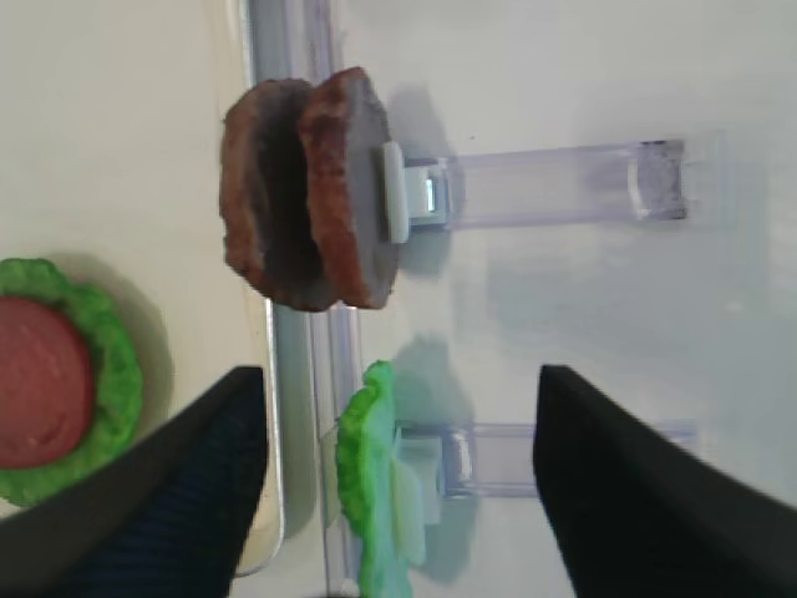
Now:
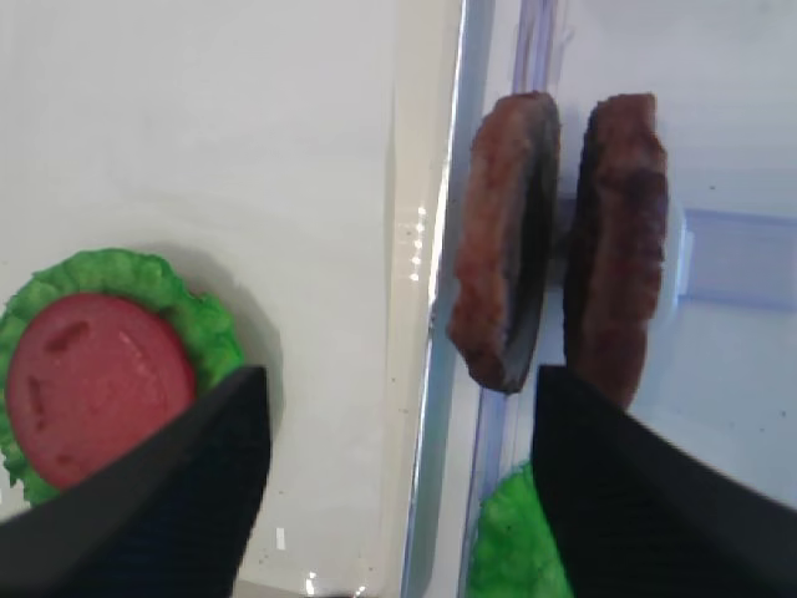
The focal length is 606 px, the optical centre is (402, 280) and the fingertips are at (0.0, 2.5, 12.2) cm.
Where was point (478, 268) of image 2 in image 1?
[230, 206]
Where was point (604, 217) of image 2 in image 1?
[306, 154]
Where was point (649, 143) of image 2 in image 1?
[334, 99]
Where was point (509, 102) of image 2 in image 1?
[254, 86]
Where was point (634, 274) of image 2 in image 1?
[328, 189]
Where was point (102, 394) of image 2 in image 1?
[14, 378]
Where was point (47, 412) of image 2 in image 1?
out of view
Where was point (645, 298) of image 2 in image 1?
[339, 205]
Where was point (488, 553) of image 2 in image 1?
[346, 457]
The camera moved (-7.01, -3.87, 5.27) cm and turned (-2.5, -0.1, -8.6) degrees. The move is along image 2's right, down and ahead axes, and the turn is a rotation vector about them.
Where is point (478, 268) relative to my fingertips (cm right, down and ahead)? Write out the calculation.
Match in image 1: (230, 206)
Lens distortion: small
Corrected for the turn = (230, 206) rotated by (2.5, 0.1, 8.6) degrees = (245, 154)
Disparity in x = 245 - 478 = -233 px
Pixels from centre = 245 - 402 = -157 px
Depth = (focal length * move right - pixels from centre * move ahead) / disparity = (606 * (-7.01) - (-157) * 5.27) / (-233) = (-4248.06 - (-827.39)) / (-233) = -3420.67 / (-233) = 14.7 cm
Right of the camera = (x - centre x) * depth / focal length = (478 - 402) * 14.7 / 606 = 1.8 cm
Down from the camera = (y - centre y) * depth / focal length = (268 - 280) * 14.7 / 606 = -0.3 cm
Offset = (right, down, depth) - fingertips = (1.8, -0.3, 14.7) - (0.0, 2.5, 12.2) = (1.8, -2.8, 2.5) cm
Would closing now pinch that exact spot? no
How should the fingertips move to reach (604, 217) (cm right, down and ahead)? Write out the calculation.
Match in image 1: (306, 154)
Lens distortion: small
Corrected for the turn = (306, 154) rotated by (2.5, 0.1, 8.6) degrees = (328, 113)
Disparity in x = 328 - 604 = -276 px
Pixels from centre = 328 - 402 = -74 px
Depth = (focal length * move right - pixels from centre * move ahead) / disparity = (606 * (-7.01) - (-74) * 5.27) / (-276) = (-4248.06 - (-389.98)) / (-276) = -3858.08 / (-276) = 14.0 cm
Right of the camera = (x - centre x) * depth / focal length = (604 - 402) * 14.0 / 606 = 4.7 cm
Down from the camera = (y - centre y) * depth / focal length = (217 - 280) * 14.0 / 606 = -1.5 cm
Offset = (right, down, depth) - fingertips = (4.7, -1.5, 14.0) - (0.0, 2.5, 12.2) = (4.7, -4.0, 1.8) cm
Would closing now pinch that exact spot? no
